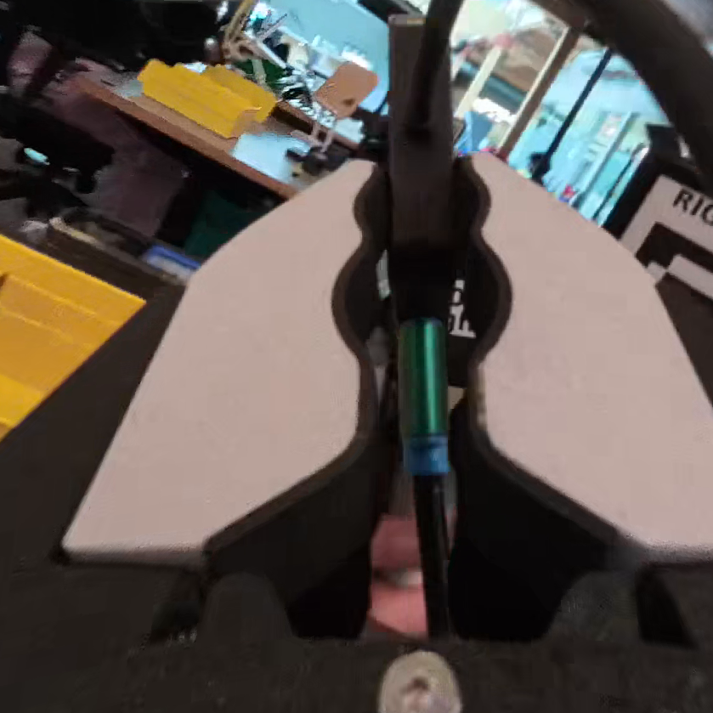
### Tell me the distance from the viewpoint to point x=430, y=410. Reply in plain English.
13.0 cm, roughly.

### how far away is point x=565, y=515 from the camera in this shot
Reply in plain English.
It's roughly 6.8 cm from the lens.

### Compared with point x=62, y=451, is the switch at x=413, y=114 closer to the camera?
No

### Ranking point x=203, y=395 and the green collar at x=419, y=373 by distance from the camera, which comes out farther? Reply in plain English.
The green collar at x=419, y=373.

### Which sits closer to the camera, point x=385, y=566 or point x=429, y=567, in this frame? Reply in plain English.
Pretty sure it's point x=429, y=567.

### Estimate the distance that separates the green collar at x=419, y=373 and the switch at x=413, y=114. Reply in plain English.
That's roughly 4.8 cm.

### Find the distance between point x=73, y=312 and the camera. Reply in plain English.
About 58.8 cm from the camera.

